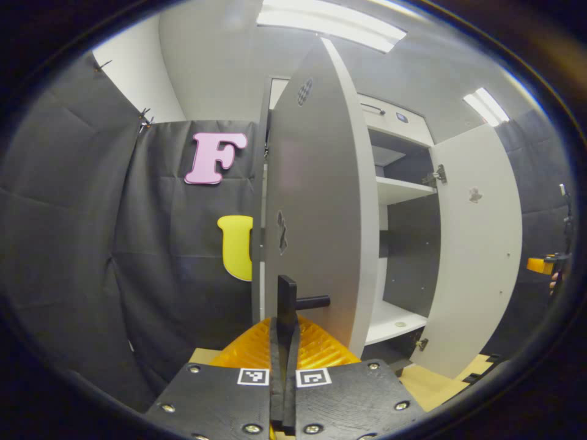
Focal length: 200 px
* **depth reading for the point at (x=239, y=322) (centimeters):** 31.2
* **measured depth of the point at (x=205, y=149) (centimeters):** 32.5
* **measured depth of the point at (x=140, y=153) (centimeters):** 29.2
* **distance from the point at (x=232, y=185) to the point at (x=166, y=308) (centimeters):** 30.1
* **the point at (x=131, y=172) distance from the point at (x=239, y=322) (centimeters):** 40.2
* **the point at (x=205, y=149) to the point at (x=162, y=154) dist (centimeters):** 9.3
